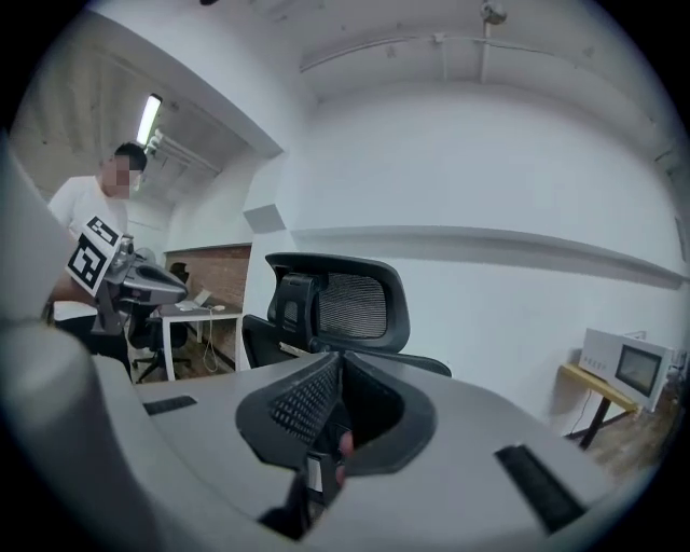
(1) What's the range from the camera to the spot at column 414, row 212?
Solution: 87.1 cm
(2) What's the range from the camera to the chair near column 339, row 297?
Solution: 28.9 cm
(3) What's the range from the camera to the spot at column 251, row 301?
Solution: 127.3 cm
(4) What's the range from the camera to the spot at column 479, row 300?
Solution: 79.7 cm
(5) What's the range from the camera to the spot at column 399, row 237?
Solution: 103.1 cm
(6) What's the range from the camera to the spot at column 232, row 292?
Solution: 170.1 cm
